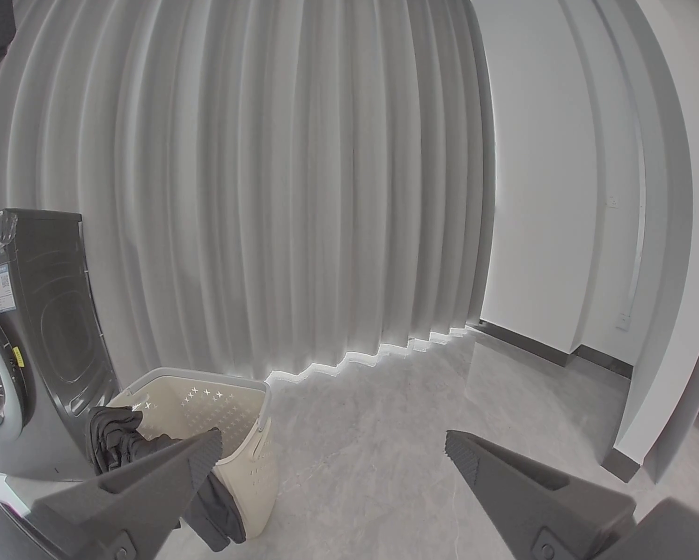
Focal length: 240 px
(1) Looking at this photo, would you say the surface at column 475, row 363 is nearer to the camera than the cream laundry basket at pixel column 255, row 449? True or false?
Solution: False
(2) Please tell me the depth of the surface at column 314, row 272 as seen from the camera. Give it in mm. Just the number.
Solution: 1098
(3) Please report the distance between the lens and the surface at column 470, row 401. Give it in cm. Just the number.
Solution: 95.1
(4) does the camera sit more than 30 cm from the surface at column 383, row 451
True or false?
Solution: True
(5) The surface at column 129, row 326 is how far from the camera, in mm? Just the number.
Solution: 754
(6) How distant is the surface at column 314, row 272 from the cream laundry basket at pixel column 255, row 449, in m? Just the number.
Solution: 0.808
